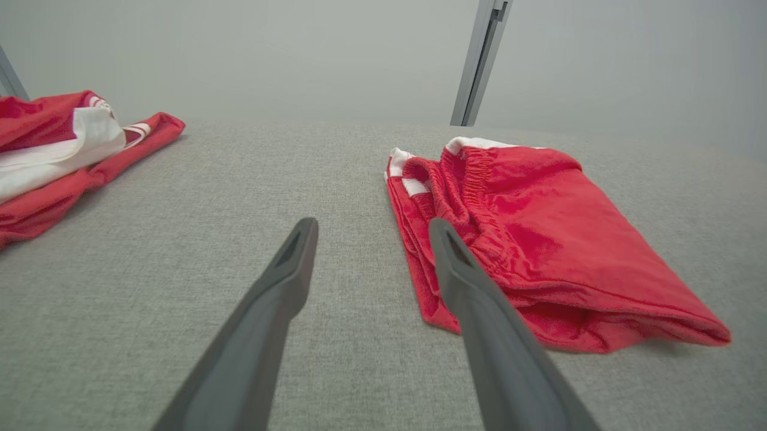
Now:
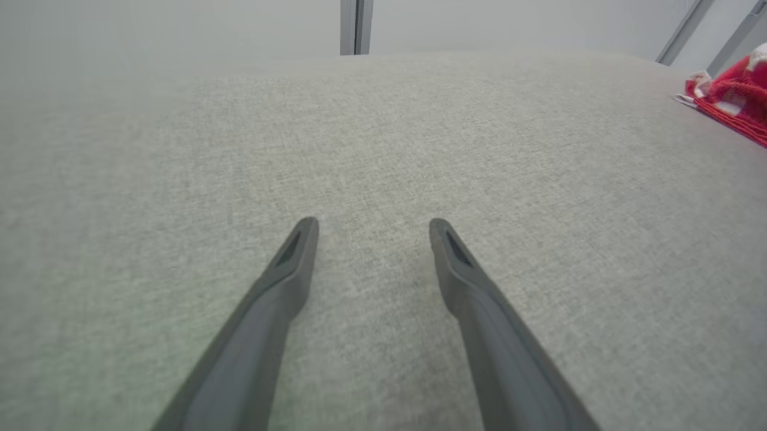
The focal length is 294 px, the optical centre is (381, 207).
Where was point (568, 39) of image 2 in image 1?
[679, 128]
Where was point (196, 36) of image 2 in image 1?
[351, 94]
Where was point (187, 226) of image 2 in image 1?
[378, 217]
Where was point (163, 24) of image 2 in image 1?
[333, 84]
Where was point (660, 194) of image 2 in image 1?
[687, 267]
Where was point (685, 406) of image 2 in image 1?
[649, 380]
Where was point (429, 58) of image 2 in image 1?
[528, 140]
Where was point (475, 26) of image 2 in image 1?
[580, 108]
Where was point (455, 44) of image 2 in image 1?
[557, 121]
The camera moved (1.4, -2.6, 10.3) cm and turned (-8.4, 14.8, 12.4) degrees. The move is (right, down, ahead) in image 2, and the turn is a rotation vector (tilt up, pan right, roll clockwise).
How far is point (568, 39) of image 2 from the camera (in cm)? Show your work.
Match in image 1: (679, 128)
Lens distortion: too large to triangulate
Estimated depth ≈ 74.8 cm
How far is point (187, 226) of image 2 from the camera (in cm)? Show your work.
Match in image 1: (378, 217)
Lens distortion: small
Without the rotation = (378, 217) rotated by (8.4, -14.8, -12.4) degrees = (298, 182)
Disparity in x = 298 − 187 = 111 px
Pixels from centre = 298 − 381 = -83 px
Depth = (focal length × move right − pixels from centre × move ahead) ÷ disparity = (294 × 1.4 − (-83) × 10.3) ÷ 111 = (411.6 − (-854.9)) ÷ 111 = 1266.5 ÷ 111 = 11.4 cm
